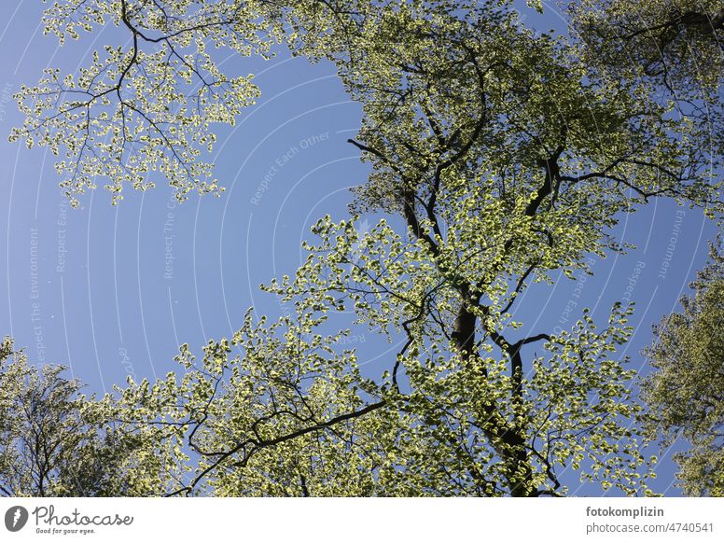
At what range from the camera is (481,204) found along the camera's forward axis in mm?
23179

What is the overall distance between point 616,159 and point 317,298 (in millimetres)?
13576

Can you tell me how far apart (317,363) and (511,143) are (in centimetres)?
1254

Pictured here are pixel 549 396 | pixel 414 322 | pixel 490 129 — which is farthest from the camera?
pixel 490 129

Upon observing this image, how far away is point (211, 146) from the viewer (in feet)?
72.8

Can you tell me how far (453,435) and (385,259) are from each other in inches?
238

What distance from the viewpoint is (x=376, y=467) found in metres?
18.3

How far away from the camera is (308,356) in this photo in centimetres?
1860

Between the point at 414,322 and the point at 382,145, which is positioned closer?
the point at 414,322

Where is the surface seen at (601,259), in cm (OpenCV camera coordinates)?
(961, -47, 2359)

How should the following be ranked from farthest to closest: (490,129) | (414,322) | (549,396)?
(490,129) > (414,322) > (549,396)

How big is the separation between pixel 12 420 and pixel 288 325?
13845 mm

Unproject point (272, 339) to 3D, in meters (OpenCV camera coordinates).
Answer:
(-2.94, 2.23, 19.31)

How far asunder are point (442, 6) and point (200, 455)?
19051mm

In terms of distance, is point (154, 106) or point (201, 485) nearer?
point (201, 485)

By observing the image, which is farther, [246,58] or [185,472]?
[246,58]

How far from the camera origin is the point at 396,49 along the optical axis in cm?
2462

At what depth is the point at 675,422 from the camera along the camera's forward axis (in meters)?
23.0

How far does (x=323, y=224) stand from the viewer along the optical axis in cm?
1809

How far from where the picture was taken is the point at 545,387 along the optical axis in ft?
55.6

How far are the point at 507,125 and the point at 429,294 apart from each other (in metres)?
9.46

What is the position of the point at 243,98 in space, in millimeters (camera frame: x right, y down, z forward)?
(-4546, -6614, 22401)

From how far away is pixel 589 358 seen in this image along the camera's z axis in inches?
673
